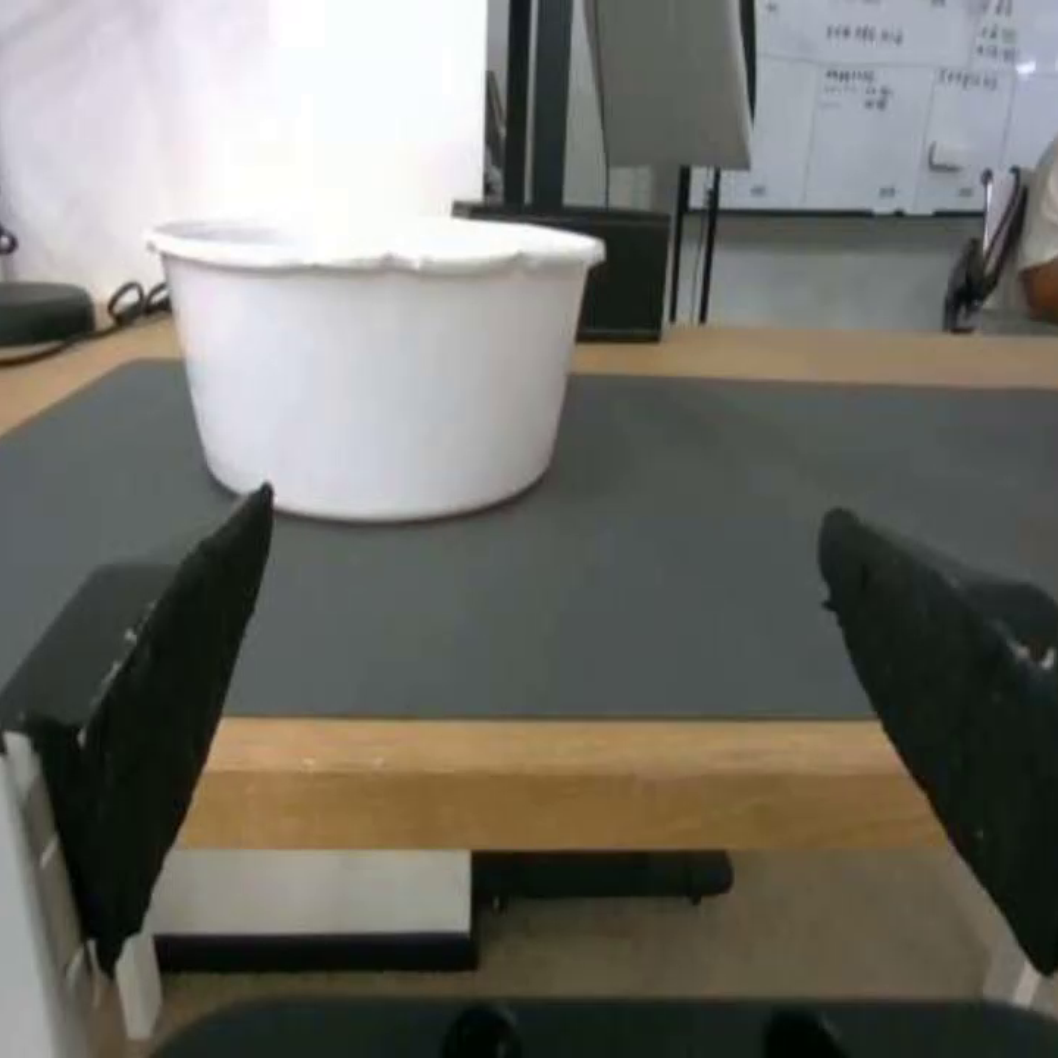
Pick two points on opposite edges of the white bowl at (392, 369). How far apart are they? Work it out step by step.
True size ≈ 18.4 cm
Edges: (187, 372), (569, 368)
Apparent size = √((569 − 187)² + (372 − 368)²) = 382 px
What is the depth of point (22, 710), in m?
0.079
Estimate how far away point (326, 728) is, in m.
0.226
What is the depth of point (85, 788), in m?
0.078
